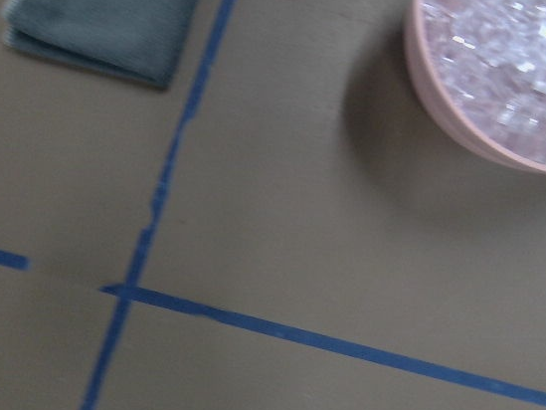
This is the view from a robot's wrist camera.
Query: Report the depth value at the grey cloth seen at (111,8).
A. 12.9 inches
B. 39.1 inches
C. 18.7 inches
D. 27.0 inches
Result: A
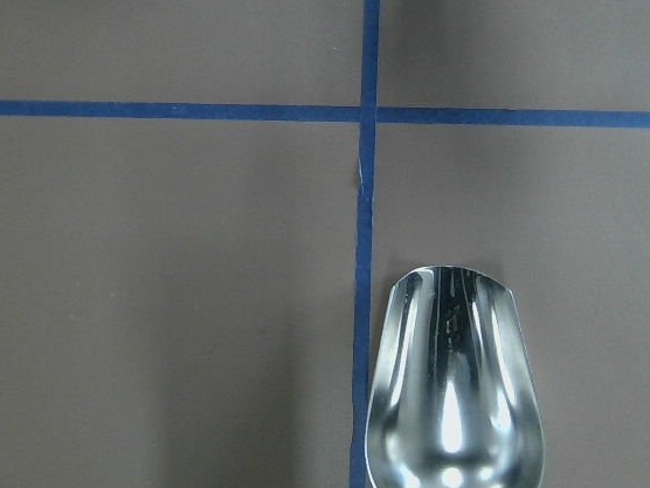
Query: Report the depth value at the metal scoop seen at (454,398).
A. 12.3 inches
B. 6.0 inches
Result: A
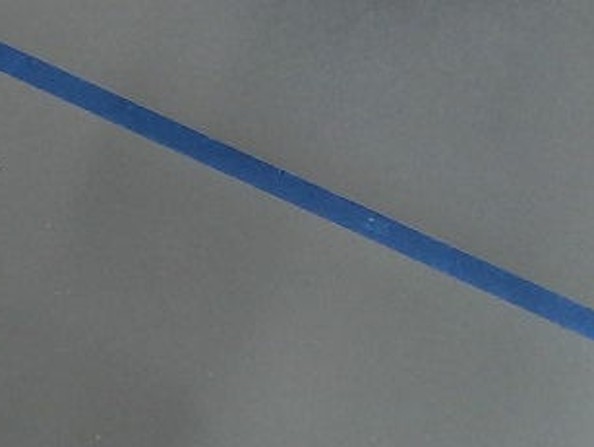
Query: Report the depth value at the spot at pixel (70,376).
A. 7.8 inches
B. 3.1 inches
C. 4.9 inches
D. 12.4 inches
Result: D
